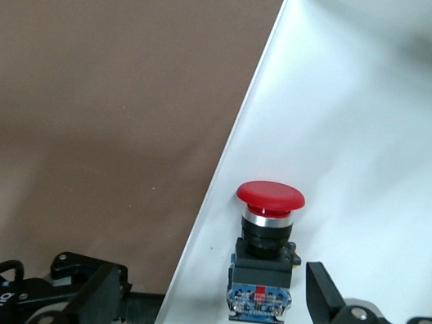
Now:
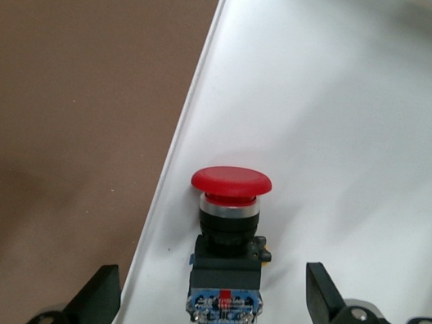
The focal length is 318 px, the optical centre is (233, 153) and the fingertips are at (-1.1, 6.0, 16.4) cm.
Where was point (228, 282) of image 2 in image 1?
[263, 280]
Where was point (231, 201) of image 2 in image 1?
[270, 213]
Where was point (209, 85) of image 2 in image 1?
[254, 111]
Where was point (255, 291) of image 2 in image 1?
[286, 289]
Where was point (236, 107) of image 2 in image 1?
[276, 130]
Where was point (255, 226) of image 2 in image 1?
[288, 234]
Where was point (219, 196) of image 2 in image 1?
[260, 208]
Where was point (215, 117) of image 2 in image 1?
[258, 137]
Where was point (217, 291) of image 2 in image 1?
[254, 287]
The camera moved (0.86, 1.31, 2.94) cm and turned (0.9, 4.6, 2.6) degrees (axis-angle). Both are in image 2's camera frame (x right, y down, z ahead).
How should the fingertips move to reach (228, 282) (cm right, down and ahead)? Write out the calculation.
In image 1: (263, 280)
Lens distortion: small
Corrected for the turn = (263, 280) rotated by (-0.9, -4.6, -2.6) degrees = (243, 284)
Shift in x = 243 - 228 = 15 px
Pixels from centre = 243 - 233 = 10 px
Depth = (focal length * move right - pixels from centre * move ahead) / shift = (318 * 0.86 - 10 * 2.94) / 15 = (273.48 - 29.4) / 15 = 244.08 / 15 = 16.3 cm
Right of the camera = (x - centre x) * depth / focal length = (228 - 233) * 16.3 / 318 = -0.3 cm
Down from the camera = (y - centre y) * depth / focal length = (282 - 153) * 16.3 / 318 = 6.6 cm
Offset = (right, down, depth) - fingertips = (-0.3, 6.6, 16.3) - (-1.1, 6.0, 16.4) = (0.8, 0.6, -0.1) cm
Would closing now pinch that exact spot? yes
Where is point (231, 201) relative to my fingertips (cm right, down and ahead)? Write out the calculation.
In image 1: (270, 213)
Lens distortion: small
Corrected for the turn = (270, 213) rotated by (-0.9, -4.6, -2.6) degrees = (247, 217)
Shift in x = 247 - 231 = 16 px
Pixels from centre = 247 - 233 = 14 px
Depth = (focal length * move right - pixels from centre * move ahead) / shift = (318 * 0.86 - 14 * 2.94) / 16 = (273.48 - 41.16) / 16 = 232.32 / 16 = 14.5 cm
Right of the camera = (x - centre x) * depth / focal length = (231 - 233) * 14.5 / 318 = -0.1 cm
Down from the camera = (y - centre y) * depth / focal length = (201 - 153) * 14.5 / 318 = 2.2 cm
Offset = (right, down, depth) - fingertips = (-0.1, 2.2, 14.5) - (-1.1, 6.0, 16.4) = (1.0, -3.8, -1.9) cm
Would closing now pinch that exact spot? no
